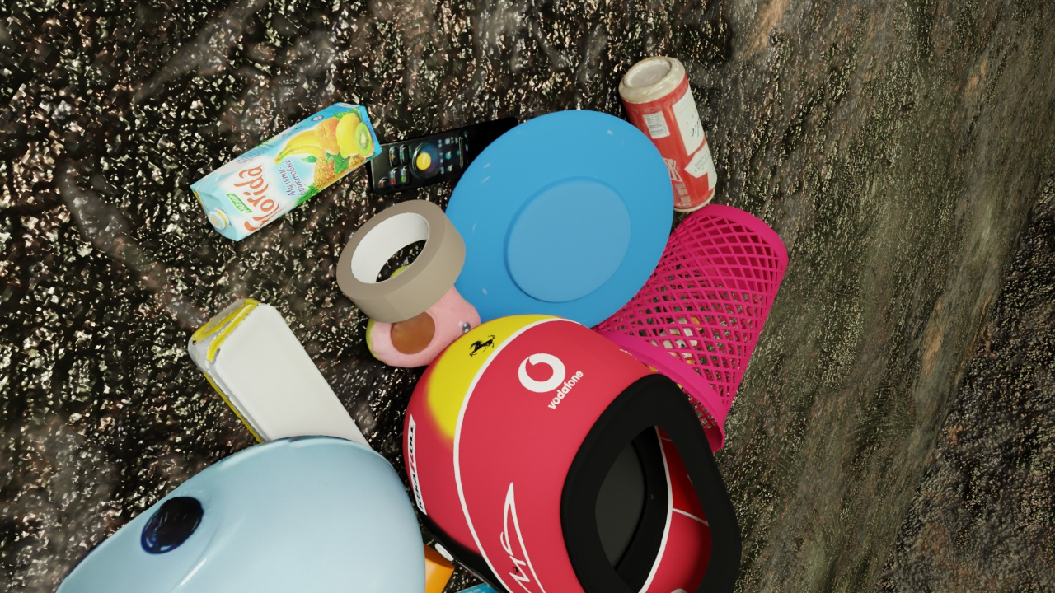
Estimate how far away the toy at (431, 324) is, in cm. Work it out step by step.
Opposite edges: (370, 353), (476, 310)
Real size across the view ≈ 9.5 cm
Apparent size = √((476 - 370)² + (353 - 310)²) = 114 px
Focal length ≈ 760 px
Depth = focal length · real size / apparent size = 760 · 9.5 / 114 = 63.3 cm
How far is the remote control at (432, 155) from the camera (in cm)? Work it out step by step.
Opposite edges: (370, 160), (509, 129)
Real size across the view ≈ 11.6 cm
Apparent size = √((509 - 370)² + (160 - 129)²) = 142 px
Depth = focal length · real size / apparent size = 760 · 11.6 / 142 = 62.1 cm
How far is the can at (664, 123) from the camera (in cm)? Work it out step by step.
Opposite edges: (643, 59), (700, 208)
Real size across the view ≈ 16.7 cm
Apparent size = √((700 - 643)² + (208 - 59)²) = 160 px
Depth = focal length · real size / apparent size = 760 · 16.7 / 160 = 79.3 cm
